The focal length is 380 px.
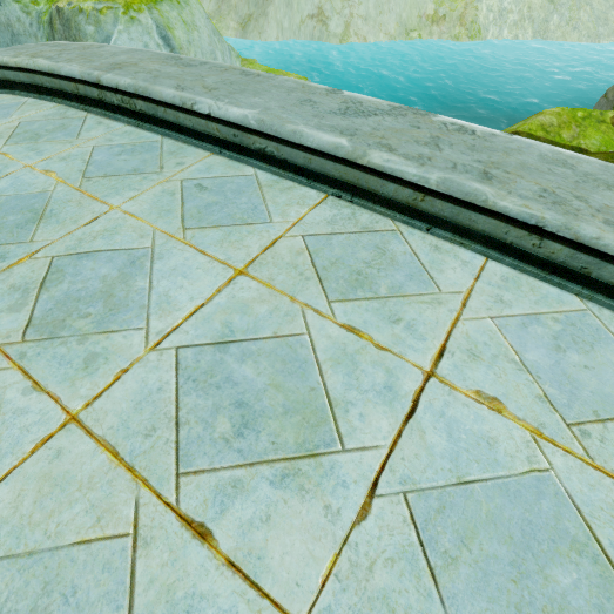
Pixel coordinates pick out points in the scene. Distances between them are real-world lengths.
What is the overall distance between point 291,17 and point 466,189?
38.5m

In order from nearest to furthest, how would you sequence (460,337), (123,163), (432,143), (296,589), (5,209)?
(296,589) < (460,337) < (432,143) < (5,209) < (123,163)

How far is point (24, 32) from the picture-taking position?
5146 millimetres

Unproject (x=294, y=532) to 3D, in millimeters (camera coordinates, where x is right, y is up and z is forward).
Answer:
(-37, -619, 1074)

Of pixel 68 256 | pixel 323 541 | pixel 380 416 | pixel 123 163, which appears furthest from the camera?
pixel 123 163

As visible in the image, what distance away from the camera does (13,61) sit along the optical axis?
306 cm

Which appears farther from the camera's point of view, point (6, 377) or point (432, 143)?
point (432, 143)

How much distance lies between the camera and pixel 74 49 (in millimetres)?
3146

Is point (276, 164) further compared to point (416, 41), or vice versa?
point (416, 41)

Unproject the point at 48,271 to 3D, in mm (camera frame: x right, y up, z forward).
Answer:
(-1186, 165, 1693)

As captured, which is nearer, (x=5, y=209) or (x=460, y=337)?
(x=460, y=337)

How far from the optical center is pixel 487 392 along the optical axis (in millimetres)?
1387

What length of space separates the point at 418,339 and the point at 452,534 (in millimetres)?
655

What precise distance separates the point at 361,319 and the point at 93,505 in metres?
1.08

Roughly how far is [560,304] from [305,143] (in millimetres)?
1432

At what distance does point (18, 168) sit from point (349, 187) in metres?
2.15

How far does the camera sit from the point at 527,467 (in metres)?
1.23

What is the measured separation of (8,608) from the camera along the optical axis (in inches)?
37.0

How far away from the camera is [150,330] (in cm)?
149

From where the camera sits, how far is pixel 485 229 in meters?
1.69

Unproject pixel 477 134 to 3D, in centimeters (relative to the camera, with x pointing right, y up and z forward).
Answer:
(91, 93, 198)

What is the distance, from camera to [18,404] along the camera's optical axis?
1273 mm

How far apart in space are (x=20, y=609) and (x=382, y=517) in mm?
936
